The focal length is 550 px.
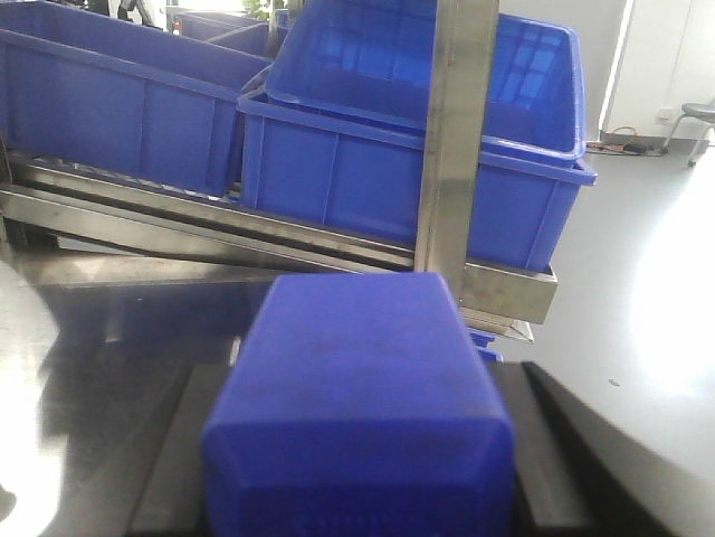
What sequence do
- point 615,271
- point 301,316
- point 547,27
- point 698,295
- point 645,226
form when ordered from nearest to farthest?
1. point 301,316
2. point 547,27
3. point 698,295
4. point 615,271
5. point 645,226

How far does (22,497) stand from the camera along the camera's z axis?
1.244ft

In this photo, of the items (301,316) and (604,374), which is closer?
(301,316)

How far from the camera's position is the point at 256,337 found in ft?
0.320

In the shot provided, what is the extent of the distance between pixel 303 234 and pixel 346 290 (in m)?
0.646

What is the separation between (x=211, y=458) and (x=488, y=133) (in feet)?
3.175

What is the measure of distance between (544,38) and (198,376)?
96.4cm

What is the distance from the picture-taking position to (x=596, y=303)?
2.126 meters

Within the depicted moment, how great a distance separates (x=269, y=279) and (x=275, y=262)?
0.042 meters

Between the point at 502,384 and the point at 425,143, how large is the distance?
57.5cm

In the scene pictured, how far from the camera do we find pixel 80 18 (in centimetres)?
94.7

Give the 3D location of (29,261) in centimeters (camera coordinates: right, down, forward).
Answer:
(-41.6, 1.5, 71.2)

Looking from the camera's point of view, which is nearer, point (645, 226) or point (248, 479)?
point (248, 479)

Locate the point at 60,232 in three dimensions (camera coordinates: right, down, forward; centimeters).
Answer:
(-39.5, -2.3, 74.7)

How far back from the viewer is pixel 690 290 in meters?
2.237

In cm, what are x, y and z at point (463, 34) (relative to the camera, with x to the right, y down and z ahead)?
(11.4, -22.9, 59.1)

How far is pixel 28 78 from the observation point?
0.772 m

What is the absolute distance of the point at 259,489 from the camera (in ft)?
0.235

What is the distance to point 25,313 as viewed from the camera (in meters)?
0.597

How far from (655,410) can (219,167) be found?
1.415m

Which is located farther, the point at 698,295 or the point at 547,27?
the point at 698,295

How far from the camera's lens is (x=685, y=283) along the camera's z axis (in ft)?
7.505

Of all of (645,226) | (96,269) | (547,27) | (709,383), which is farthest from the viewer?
(645,226)
